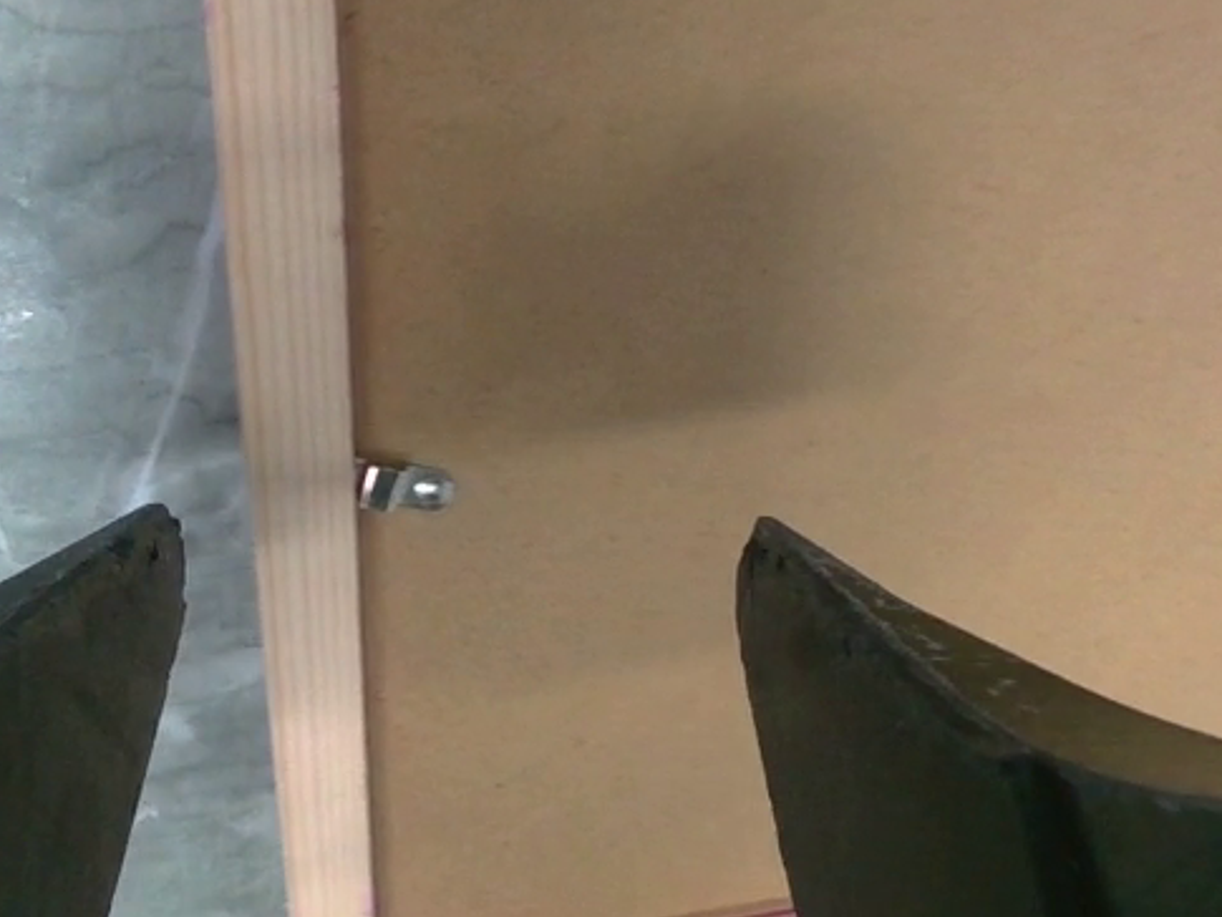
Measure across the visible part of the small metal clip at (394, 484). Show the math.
Real span ≈ 1.6 cm
Opposite edges: (356, 484), (452, 484)
Span in pixels = 452 - 356 = 96 px
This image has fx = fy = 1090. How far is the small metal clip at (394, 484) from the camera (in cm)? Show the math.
Distance = focal length * real span / span in pixels = 1090 * 1.6 / 96 = 18.2 cm
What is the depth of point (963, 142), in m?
0.171
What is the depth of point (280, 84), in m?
0.143
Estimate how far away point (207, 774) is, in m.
0.206
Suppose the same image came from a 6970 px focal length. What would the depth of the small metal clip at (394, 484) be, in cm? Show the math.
Distance = focal length * real span / span in pixels = 6970 * 1.6 / 96 = 116.2 cm
